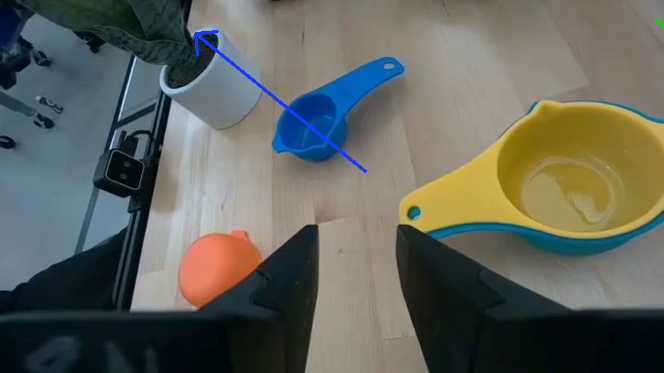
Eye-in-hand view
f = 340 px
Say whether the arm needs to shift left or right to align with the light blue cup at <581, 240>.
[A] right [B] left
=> A
